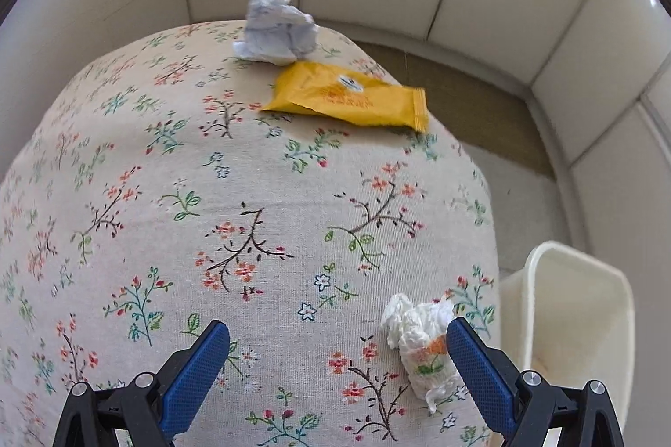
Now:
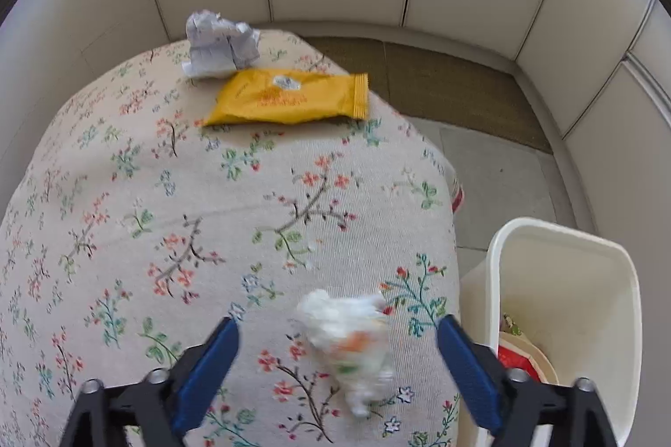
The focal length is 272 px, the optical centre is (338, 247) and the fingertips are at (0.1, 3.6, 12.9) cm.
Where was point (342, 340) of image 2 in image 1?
[428, 341]
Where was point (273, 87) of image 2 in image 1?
[338, 85]
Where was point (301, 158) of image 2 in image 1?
[369, 162]
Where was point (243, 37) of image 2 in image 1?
[304, 28]
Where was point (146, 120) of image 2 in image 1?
[189, 95]
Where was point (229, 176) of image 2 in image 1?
[294, 168]
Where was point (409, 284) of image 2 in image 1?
[467, 292]
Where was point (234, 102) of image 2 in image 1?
[299, 92]
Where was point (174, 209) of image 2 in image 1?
[228, 194]
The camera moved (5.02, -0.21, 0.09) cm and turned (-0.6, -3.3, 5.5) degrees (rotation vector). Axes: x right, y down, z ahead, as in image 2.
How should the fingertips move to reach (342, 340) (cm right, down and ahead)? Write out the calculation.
Same point in image 1: (428, 341)
Lens distortion: too large to triangulate
Depth ≈ 11.0 cm
Right of the camera = (x - centre x) * depth / focal length = (342 - 338) * 11.0 / 272 = 0.2 cm
Down from the camera = (y - centre y) * depth / focal length = (340 - 247) * 11.0 / 272 = 3.8 cm
From the fingertips = (right, down, depth) - fingertips = (0.2, 3.8, 11.0) - (0.1, 3.6, 12.9) = (0.1, 0.2, -1.9) cm
Would the fingertips close on that exact spot? yes
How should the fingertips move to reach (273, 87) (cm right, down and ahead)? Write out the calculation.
Same point in image 1: (338, 85)
Lens distortion: too large to triangulate
Depth ≈ 18.6 cm
Right of the camera ≈ -5.2 cm
Down from the camera ≈ -12.9 cm
From the fingertips = (right, down, depth) - fingertips = (-5.2, -12.9, 18.6) - (0.1, 3.6, 12.9) = (-5.3, -16.5, 5.7) cm
Would the fingertips close on that exact spot? no
